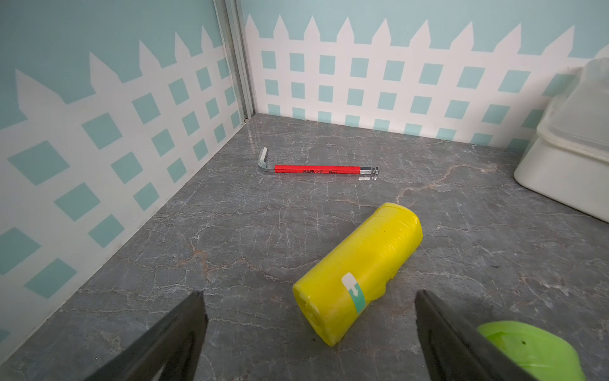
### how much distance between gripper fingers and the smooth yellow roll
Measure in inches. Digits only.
3.0

